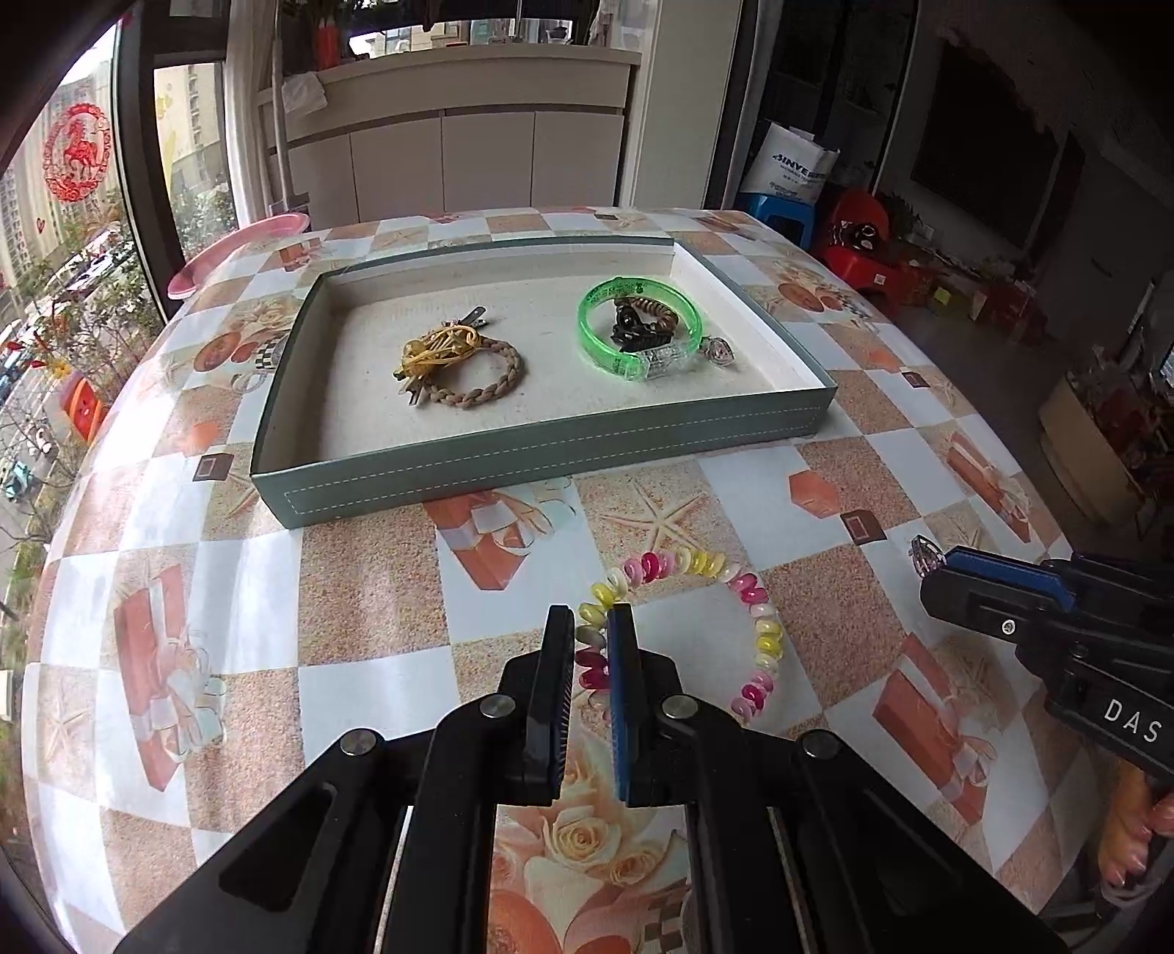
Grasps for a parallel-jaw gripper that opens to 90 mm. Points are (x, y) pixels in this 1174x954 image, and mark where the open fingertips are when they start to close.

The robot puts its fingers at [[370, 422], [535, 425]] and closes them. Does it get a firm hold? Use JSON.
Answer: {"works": false, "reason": "misses"}

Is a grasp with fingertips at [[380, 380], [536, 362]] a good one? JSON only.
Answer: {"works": true}

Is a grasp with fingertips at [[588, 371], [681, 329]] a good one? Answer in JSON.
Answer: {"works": true}

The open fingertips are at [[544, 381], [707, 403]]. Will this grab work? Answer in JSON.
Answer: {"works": false, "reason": "slips"}

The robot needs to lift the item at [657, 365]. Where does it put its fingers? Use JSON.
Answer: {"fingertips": [[564, 332], [707, 360]]}

